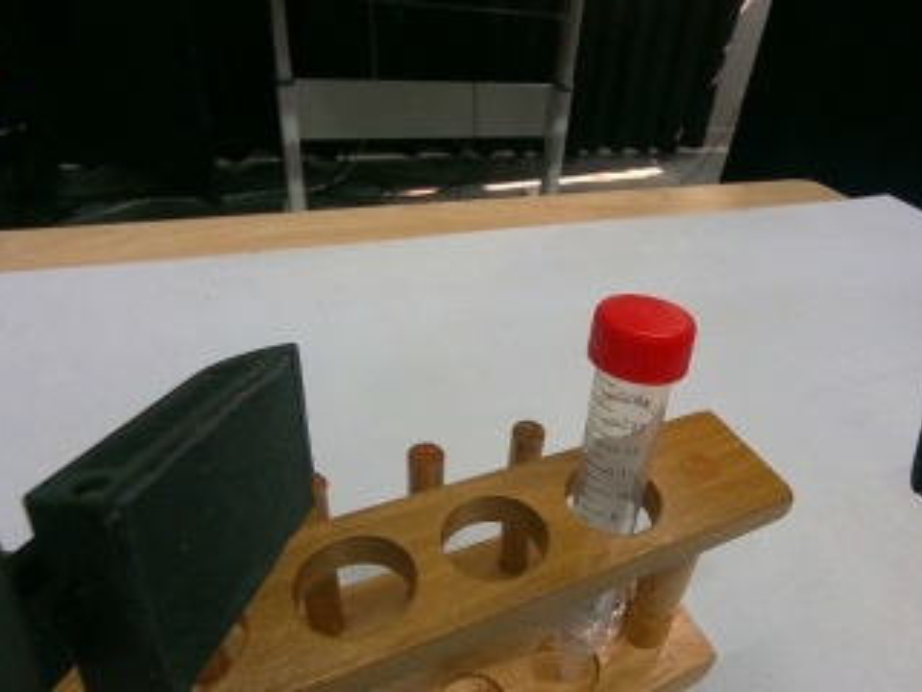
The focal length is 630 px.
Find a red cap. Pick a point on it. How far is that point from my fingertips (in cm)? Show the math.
Where the fingertips would meet: at (607, 388), depth: about 11.4 cm
Red cap: at (643, 330), depth: about 12.0 cm
Ahead = object depth - fingertip depth = 12.0 - 11.4 = 0.6 cm
Right of the fingertips: about 0.8 cm
Down from the fingertips: about -1.1 cm
Straight-line distance = sqrt(ahead^2 + right^2 + down^2) = sqrt(0.6^2 + 0.8^2 + (-1.1)^2) = 1.5 cm
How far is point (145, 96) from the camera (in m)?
1.436
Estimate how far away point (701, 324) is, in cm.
38.4
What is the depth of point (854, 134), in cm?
127.5
